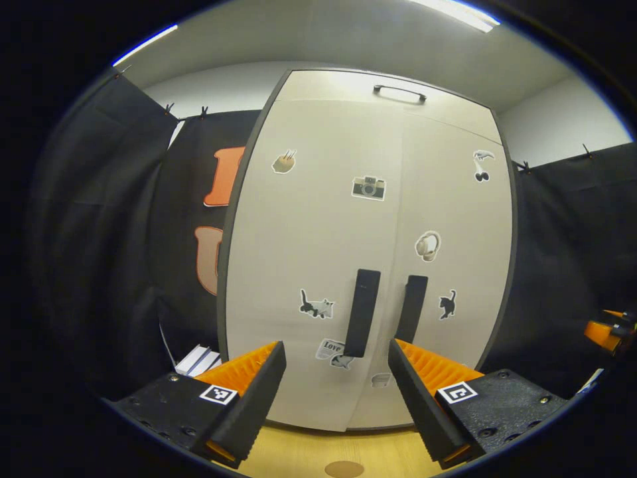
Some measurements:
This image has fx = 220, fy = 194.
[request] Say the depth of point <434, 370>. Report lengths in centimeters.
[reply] 8.5cm
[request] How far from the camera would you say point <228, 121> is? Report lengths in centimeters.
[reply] 91.7cm
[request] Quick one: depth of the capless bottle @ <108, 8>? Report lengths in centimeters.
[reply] Capless bottle not visible
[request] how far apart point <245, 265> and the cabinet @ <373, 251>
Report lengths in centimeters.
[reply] 19.7cm
